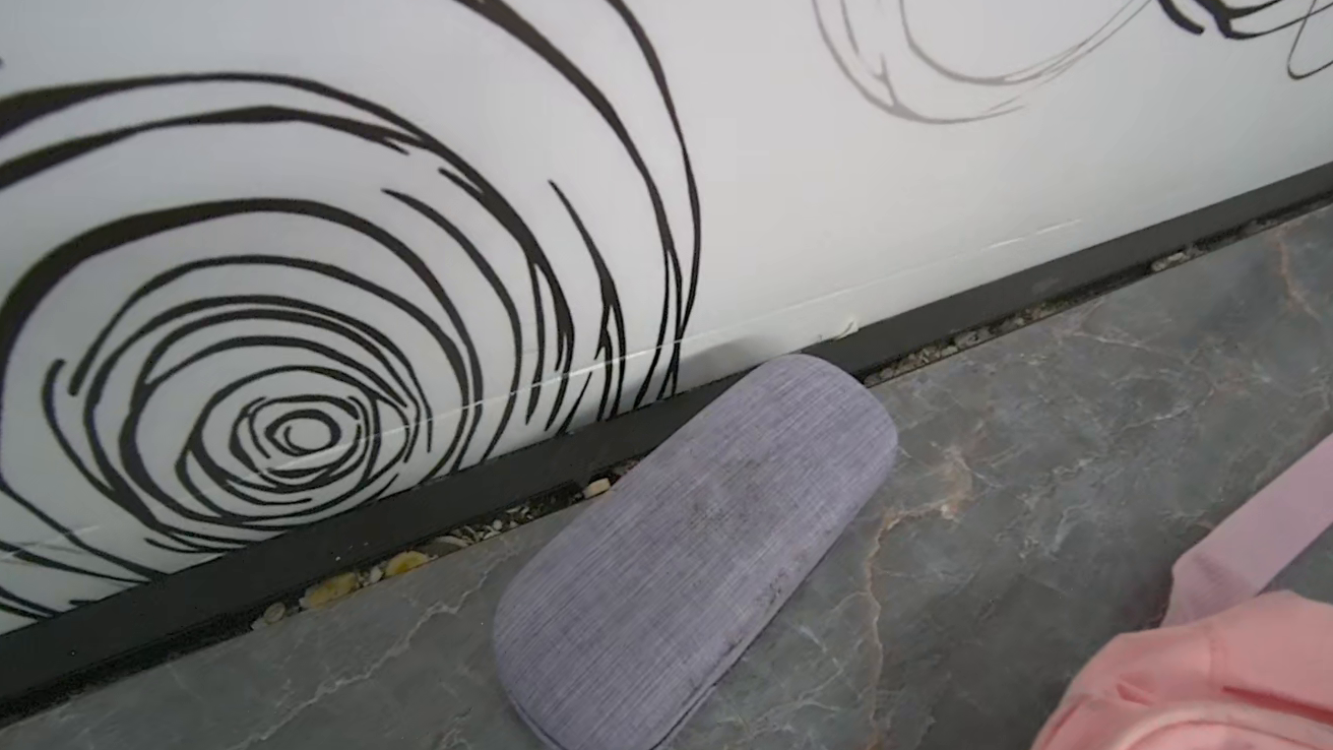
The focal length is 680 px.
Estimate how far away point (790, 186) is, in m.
0.265
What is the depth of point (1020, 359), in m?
0.324
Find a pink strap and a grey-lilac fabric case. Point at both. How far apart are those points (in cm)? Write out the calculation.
Pink strap: at (1229, 567), depth ≈ 27.0 cm
Grey-lilac fabric case: at (654, 588), depth ≈ 19.8 cm
Gap across the image ≈ 22.4 cm
Depth gap = 27.0 - 19.8 = 7.2 cm
Straight-line distance = √(gap across the image² + depth gap²) = √(22.4² + 7.2²) = 23.5 cm
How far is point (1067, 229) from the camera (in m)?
0.383
